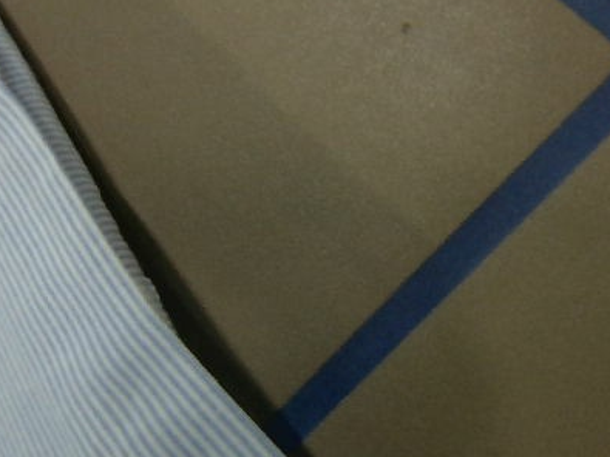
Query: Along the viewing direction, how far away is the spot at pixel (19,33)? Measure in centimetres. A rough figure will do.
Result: 24 centimetres
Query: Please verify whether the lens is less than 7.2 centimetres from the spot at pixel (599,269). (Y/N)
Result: N
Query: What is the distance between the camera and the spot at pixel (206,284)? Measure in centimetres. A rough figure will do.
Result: 20 centimetres
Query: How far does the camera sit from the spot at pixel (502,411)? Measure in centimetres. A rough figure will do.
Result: 16 centimetres
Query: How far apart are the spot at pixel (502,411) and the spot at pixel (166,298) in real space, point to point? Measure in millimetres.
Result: 96 millimetres
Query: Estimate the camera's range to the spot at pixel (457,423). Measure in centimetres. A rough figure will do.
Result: 16 centimetres
